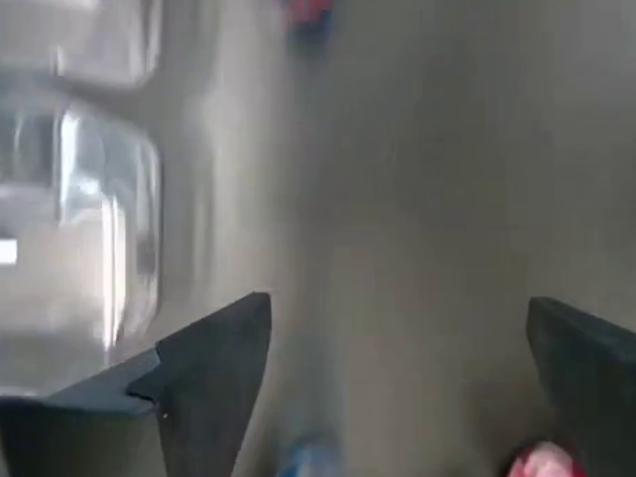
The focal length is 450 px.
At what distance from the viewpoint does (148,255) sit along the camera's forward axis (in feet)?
1.068

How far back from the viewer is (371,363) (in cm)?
34.6

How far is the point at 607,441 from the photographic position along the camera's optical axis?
0.239 feet

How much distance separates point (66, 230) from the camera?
320 millimetres

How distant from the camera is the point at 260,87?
11.88 inches

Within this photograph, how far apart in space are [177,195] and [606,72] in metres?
0.315

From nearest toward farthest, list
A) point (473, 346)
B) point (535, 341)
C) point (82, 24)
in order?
point (535, 341) < point (82, 24) < point (473, 346)

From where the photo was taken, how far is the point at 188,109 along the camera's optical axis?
0.998 feet

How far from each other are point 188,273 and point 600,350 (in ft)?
0.955

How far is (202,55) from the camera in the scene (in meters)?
0.297

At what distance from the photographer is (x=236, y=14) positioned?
0.957 feet

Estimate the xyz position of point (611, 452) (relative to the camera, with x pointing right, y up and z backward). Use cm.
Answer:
(5.1, -3.7, -7.2)

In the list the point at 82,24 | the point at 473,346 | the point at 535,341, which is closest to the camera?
the point at 535,341

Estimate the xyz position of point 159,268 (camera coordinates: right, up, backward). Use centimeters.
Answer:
(-11.1, -2.1, -32.8)

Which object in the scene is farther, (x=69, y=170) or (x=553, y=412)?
(x=553, y=412)

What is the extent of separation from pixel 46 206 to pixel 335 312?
21.1 cm

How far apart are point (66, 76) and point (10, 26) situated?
41 millimetres

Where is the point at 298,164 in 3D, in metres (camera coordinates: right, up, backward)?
(-0.013, 0.051, -0.313)

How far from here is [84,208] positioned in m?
0.317

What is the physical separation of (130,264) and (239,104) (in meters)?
0.135

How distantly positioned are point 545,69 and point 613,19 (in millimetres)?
58

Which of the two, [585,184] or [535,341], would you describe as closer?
[535,341]

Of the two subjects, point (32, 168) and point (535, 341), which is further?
point (32, 168)
